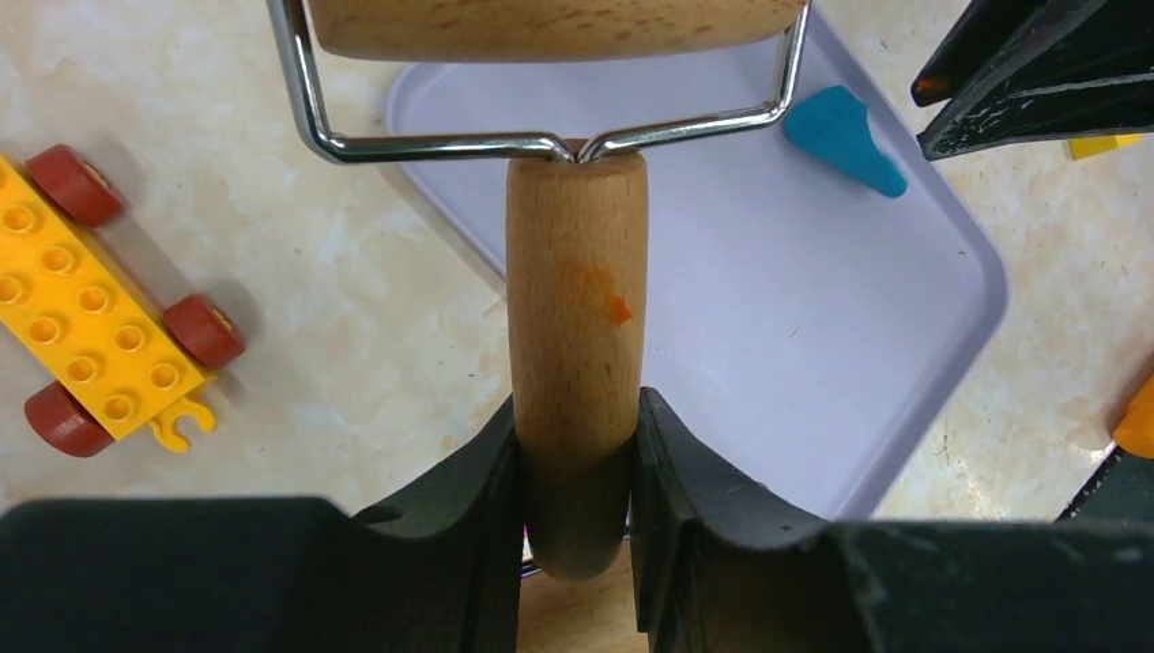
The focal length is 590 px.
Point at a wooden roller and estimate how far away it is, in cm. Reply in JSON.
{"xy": [579, 203], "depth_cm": 8.7}
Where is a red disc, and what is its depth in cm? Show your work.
Position in the image: (61, 173)
Edges: (57, 204), (93, 167)
Size in the image = √((93 - 57)² + (204 - 167)²) = 52 px
Real size ≈ 1.6 cm
Depth = focal length × real size / size in the image = 590 × 1.6 / 52 = 18.2 cm
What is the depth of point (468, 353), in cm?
25.4
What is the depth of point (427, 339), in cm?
24.9
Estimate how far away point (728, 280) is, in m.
0.294
